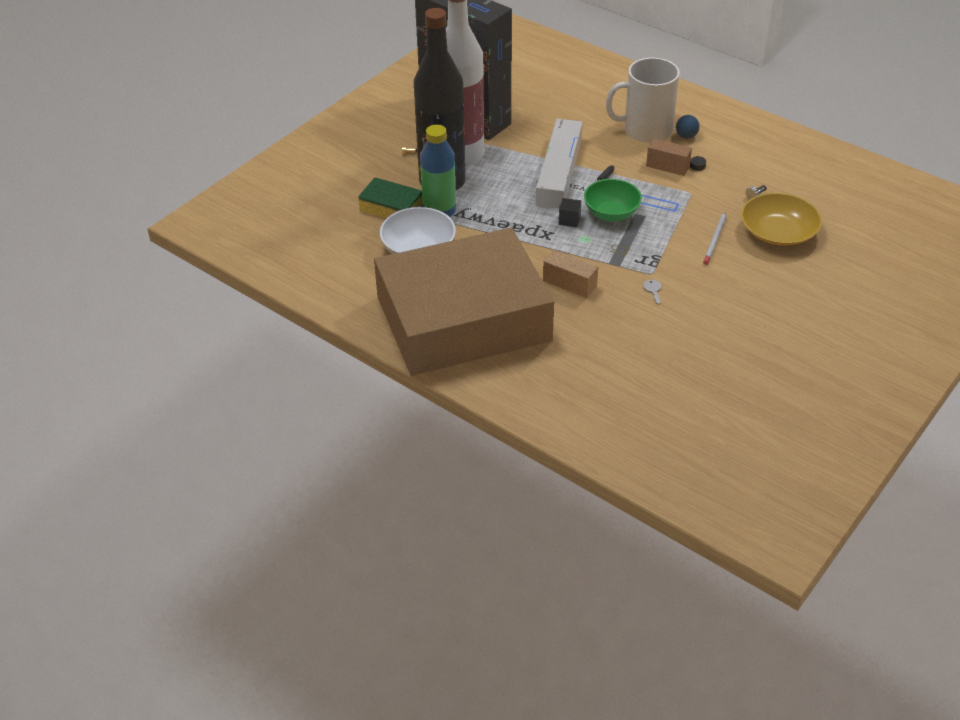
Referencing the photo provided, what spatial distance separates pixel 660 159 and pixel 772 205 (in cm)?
19.9

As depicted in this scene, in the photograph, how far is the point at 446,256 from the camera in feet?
5.96

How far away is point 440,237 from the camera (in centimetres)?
195.4

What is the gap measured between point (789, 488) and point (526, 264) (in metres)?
0.48

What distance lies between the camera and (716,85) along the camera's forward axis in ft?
12.74

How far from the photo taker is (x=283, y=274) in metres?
1.91

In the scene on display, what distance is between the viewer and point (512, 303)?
174.5 cm

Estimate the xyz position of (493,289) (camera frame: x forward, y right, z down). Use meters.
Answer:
(1.766, 0.019, -0.098)

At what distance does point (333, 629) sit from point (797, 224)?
1220mm

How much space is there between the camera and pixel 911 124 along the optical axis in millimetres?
3727

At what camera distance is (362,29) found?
13.580ft

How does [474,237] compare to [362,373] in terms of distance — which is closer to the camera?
[474,237]

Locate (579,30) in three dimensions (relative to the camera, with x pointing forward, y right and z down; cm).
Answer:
(411.9, 32.3, -106.9)

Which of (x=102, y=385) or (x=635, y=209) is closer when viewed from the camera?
(x=635, y=209)

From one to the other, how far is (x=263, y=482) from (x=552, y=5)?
2.16m

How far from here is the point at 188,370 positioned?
3.05 meters

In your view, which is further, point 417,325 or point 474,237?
point 474,237

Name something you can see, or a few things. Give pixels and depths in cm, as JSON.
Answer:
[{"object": "sponge", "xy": [388, 198], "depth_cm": 198.7}, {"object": "key", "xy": [653, 288], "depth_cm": 187.2}]
